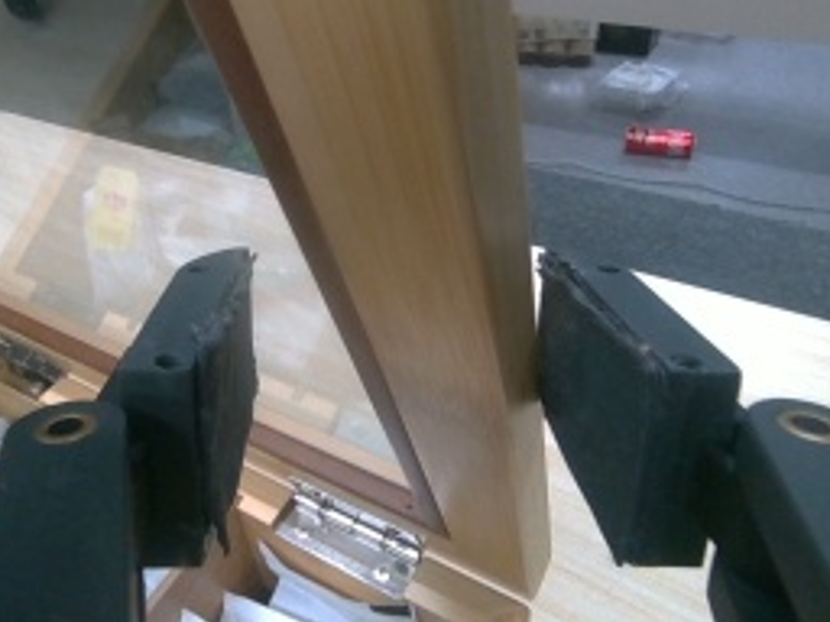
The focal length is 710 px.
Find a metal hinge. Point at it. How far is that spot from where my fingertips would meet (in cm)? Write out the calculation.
Where the fingertips would meet: pixel (388, 294), depth: about 11.2 cm
Metal hinge: pixel (325, 526), depth: about 18.5 cm
Forward = object depth - fingertip depth = 18.5 - 11.2 = 7.3 cm
Right of the fingertips: about -1.1 cm
Down from the fingertips: about 6.5 cm
Total distance = sqrt(forward^2 + right^2 + down^2) = sqrt(7.3^2 + (-1.1)^2 + 6.5^2) = 9.8 cm
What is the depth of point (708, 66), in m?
1.86
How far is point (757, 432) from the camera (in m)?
0.07
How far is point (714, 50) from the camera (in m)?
1.92
